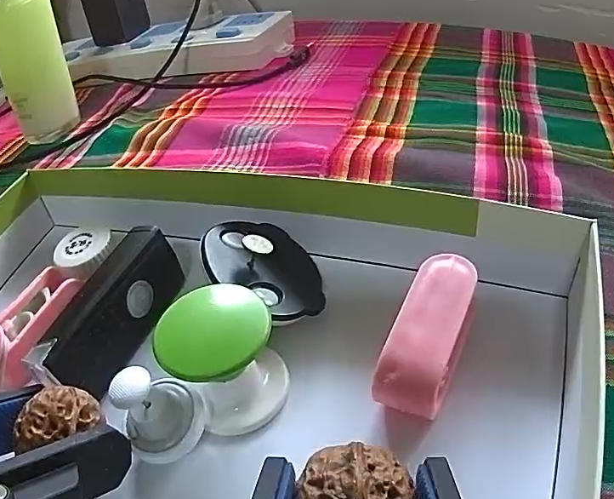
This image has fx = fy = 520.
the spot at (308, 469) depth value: 0.11 metres
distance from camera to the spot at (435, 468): 0.10 metres
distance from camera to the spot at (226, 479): 0.14 metres
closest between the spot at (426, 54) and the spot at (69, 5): the spot at (426, 54)
